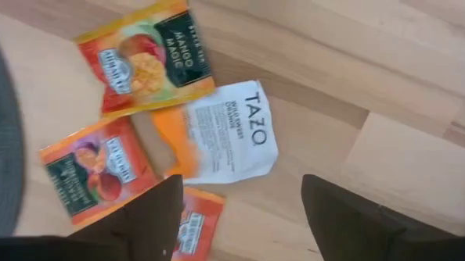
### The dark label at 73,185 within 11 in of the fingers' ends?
Yes.

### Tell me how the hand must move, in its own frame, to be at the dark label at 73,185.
4.8 in left, 1.7 in down and 2.8 in forward.

